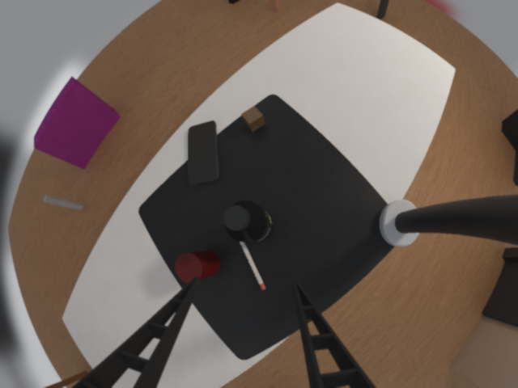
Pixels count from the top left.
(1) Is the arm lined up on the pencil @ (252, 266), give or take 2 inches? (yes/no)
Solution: no
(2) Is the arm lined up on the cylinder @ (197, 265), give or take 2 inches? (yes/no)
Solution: no
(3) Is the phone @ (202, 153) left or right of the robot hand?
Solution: left
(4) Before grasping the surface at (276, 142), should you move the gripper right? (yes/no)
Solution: yes
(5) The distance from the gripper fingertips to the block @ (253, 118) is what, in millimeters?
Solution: roughly 345 millimeters
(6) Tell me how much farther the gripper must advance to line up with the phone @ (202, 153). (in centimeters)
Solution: roughly 32.2 centimeters
